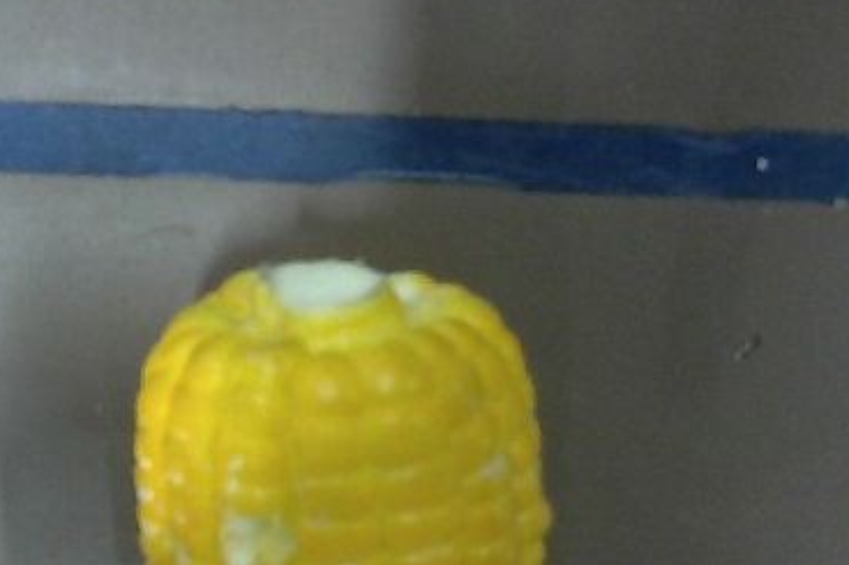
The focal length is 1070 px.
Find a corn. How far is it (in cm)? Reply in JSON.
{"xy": [347, 513], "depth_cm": 11.2}
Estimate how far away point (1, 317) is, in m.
0.156
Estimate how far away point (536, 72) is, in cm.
14.7
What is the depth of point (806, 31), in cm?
14.6
